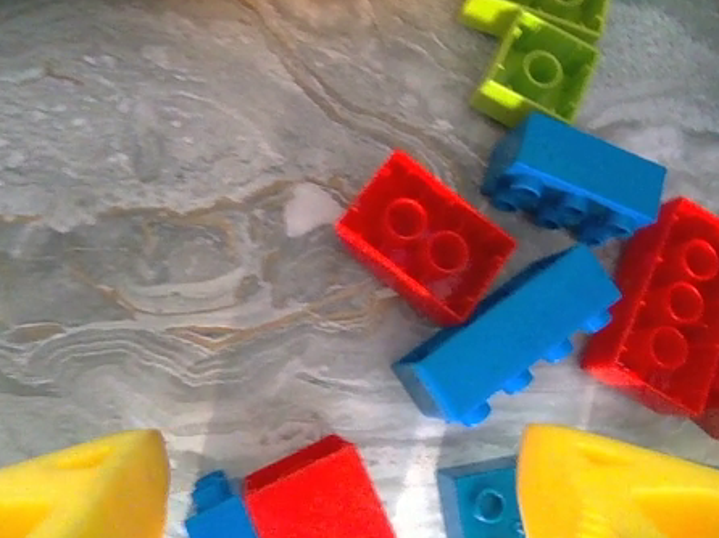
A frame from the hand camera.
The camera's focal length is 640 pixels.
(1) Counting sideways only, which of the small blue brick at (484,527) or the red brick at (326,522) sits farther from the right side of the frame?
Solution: the red brick
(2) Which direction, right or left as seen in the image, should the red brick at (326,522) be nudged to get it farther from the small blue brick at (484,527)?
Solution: left
